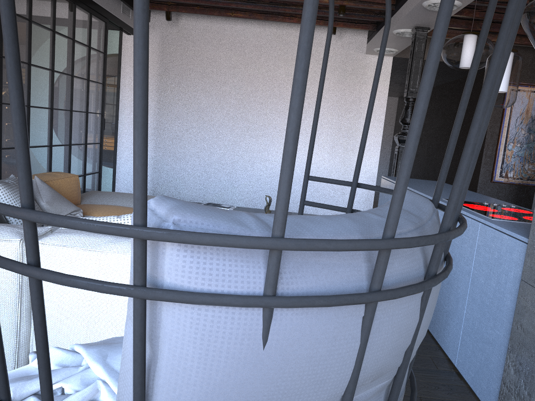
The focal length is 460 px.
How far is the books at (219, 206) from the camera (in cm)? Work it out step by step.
Edges: (202, 203), (234, 208)
Physical size: about 27.9 cm
Size in the image = sqrt((234 - 202)^2 + (208 - 203)^2) = 32 px
Depth = focal length * physical size / size in the image = 460 * 27.9 / 32 = 401.1 cm
